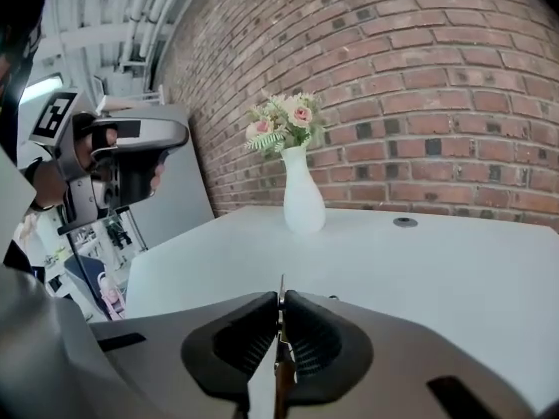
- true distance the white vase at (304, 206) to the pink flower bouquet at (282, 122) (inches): 7.3
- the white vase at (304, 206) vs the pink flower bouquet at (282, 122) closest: pink flower bouquet
